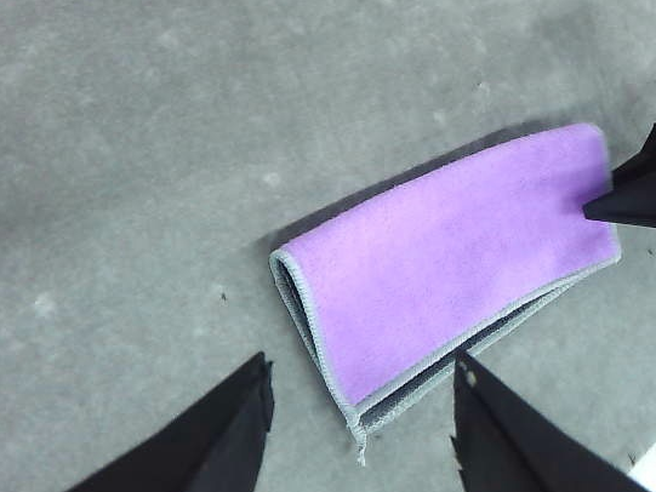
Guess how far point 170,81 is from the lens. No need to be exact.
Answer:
12 inches
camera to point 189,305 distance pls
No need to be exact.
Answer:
11 inches
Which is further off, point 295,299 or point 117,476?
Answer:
point 295,299
